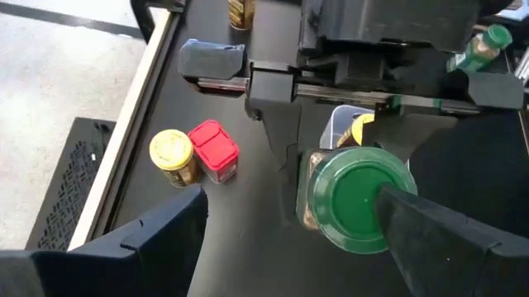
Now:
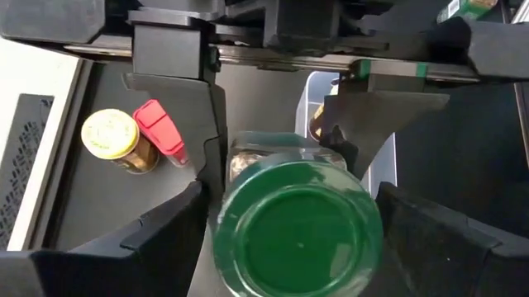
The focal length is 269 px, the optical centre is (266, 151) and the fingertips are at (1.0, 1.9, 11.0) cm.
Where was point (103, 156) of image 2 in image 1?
[164, 167]
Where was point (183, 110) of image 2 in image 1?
[279, 123]
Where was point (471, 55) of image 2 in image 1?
[470, 93]
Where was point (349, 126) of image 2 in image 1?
[385, 140]
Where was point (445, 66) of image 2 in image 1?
[453, 101]
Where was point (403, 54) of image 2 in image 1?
[423, 92]
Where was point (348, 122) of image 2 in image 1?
[384, 138]
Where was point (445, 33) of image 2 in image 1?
[451, 79]
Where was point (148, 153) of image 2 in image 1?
[194, 169]
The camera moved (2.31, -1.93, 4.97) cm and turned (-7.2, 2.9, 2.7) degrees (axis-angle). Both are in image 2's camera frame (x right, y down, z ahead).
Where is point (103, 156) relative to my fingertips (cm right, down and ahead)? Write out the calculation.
In image 1: (164, 167)
Lens distortion: small
With the camera's turn undone = (164, 167) rotated by (7.2, -2.9, -2.7) degrees = (148, 138)
Parallax in x = 148 - 103 = 45 px
Pixels from centre = 148 - 266 = -118 px
Depth = (focal length * move right - pixels from centre * move ahead) / parallax = (269 * 2.31 - (-118) * 4.97) / 45 = (621.39 - (-586.46)) / 45 = 1207.85 / 45 = 26.8 cm
Right of the camera ~ -16.4 cm
Down from the camera ~ 0.5 cm
From the fingertips = (right, down, depth) - fingertips = (-16.4, 0.5, 26.8) - (1.0, 1.9, 11.0) = (-17.4, -1.4, 15.8) cm
Would the fingertips close on that exact spot? no
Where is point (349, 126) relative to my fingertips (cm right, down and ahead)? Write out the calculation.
In image 1: (385, 140)
Lens distortion: small
With the camera's turn undone = (385, 140) rotated by (7.2, -2.9, -2.7) degrees = (369, 101)
Parallax in y = 101 - 126 = -25 px
Pixels from centre = 101 - 151 = -50 px
Depth = (focal length * move down - pixels from centre * move ahead) / parallax = (269 * (-1.93) - (-50) * 4.97) / (-25) = (-519.17 - (-248.5)) / (-25) = -270.67 / (-25) = 10.8 cm
Right of the camera = (x - centre x) * depth / focal length = (349 - 266) * 10.8 / 269 = 3.3 cm
Down from the camera = (y - centre y) * depth / focal length = (126 - 151) * 10.8 / 269 = -1.0 cm
From the fingertips = (right, down, depth) - fingertips = (3.3, -1.0, 10.8) - (1.0, 1.9, 11.0) = (2.3, -2.9, -0.2) cm
Would the fingertips close on that exact spot? no
